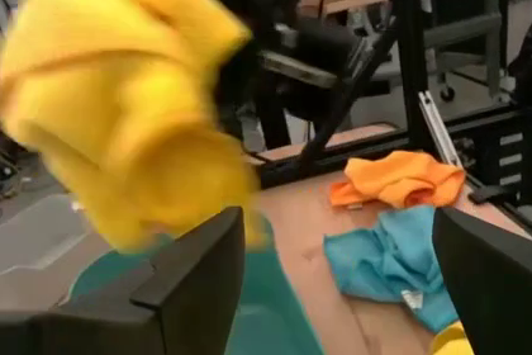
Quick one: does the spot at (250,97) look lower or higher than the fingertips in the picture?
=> Higher
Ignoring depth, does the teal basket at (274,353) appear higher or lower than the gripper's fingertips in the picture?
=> Lower
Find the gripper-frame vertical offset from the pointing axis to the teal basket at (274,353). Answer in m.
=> Down by 0.262 metres
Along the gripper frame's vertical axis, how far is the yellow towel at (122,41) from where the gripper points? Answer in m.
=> Up by 0.045 metres
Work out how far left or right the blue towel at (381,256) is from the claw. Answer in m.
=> Right by 0.078 metres
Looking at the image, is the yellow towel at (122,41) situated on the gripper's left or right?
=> Left
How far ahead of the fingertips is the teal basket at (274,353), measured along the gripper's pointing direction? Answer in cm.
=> About 22.0 centimetres
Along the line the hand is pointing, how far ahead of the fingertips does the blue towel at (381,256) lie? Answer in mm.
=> About 313 millimetres
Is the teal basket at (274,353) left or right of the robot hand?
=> Left
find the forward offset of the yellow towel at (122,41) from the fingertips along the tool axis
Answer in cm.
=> About 6.8 centimetres
